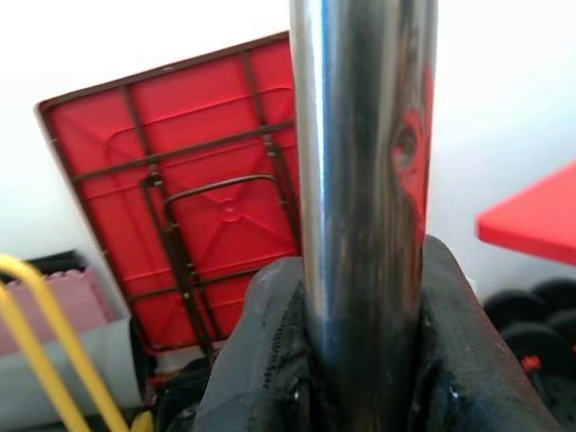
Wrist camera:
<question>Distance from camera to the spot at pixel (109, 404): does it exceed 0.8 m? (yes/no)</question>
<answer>Yes</answer>
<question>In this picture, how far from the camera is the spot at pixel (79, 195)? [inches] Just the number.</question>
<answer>47.9</answer>
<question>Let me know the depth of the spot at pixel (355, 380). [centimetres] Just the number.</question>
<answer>6.2</answer>
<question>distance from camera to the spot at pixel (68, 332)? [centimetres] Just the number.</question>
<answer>109.7</answer>
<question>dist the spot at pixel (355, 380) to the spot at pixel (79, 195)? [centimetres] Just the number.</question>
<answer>130.8</answer>
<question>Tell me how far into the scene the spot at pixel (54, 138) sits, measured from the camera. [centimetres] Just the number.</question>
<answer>117.4</answer>
